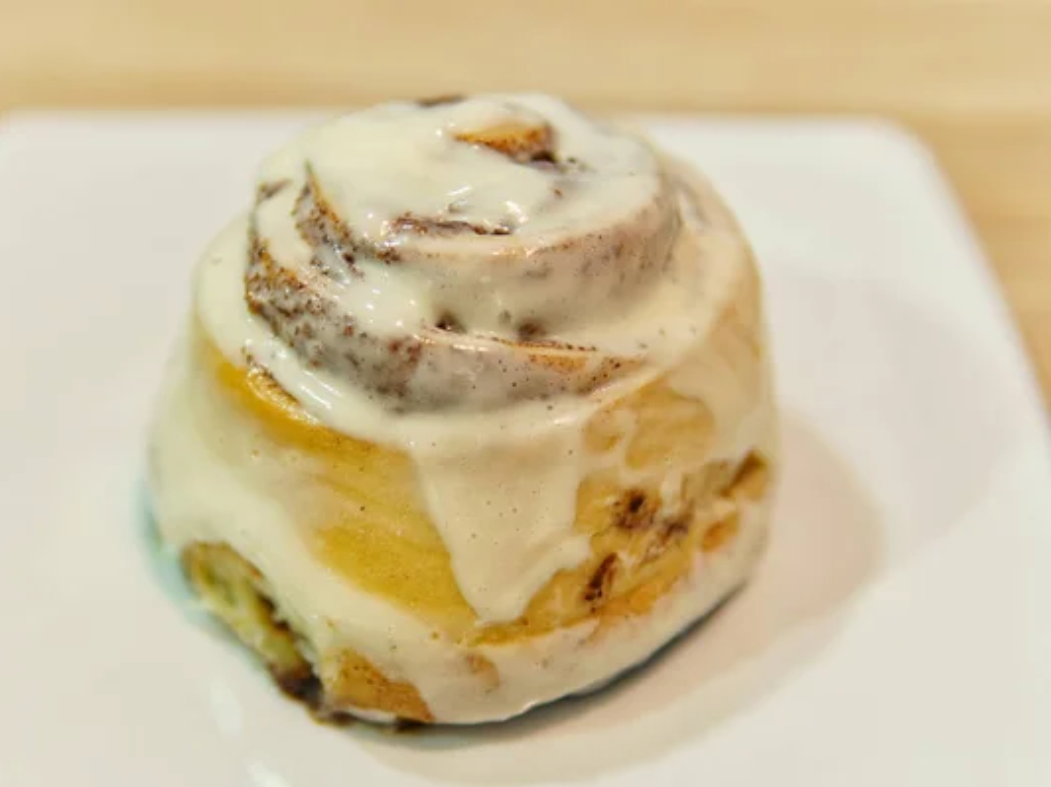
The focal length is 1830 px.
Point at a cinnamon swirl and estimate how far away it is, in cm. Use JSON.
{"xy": [470, 409], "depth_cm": 25.6}
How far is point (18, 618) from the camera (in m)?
0.279
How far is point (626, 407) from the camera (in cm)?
26.1
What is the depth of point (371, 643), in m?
0.262
